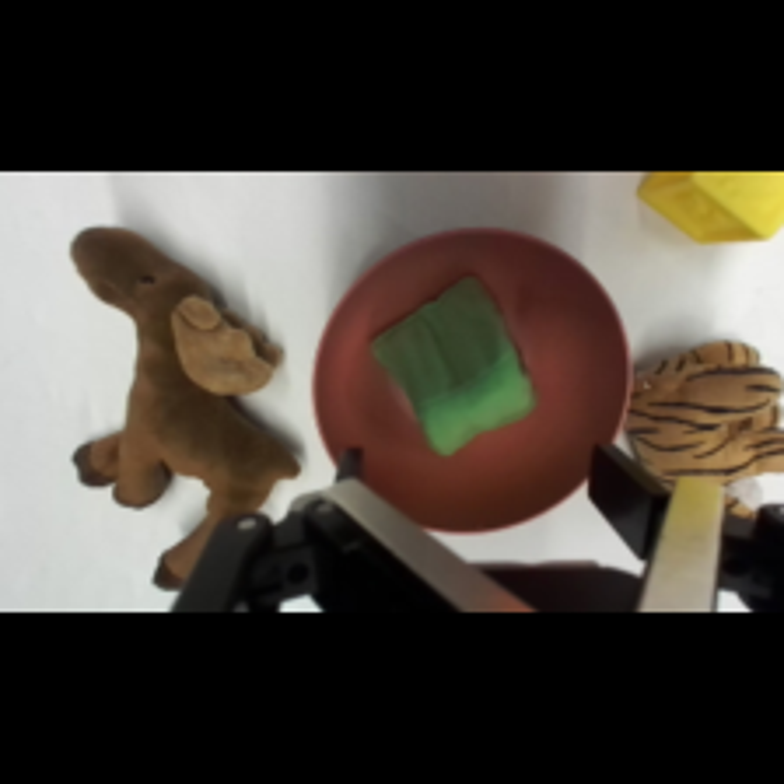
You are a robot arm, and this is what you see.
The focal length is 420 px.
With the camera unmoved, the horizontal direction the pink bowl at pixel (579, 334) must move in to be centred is left.
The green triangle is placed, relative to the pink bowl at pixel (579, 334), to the left in this shot.
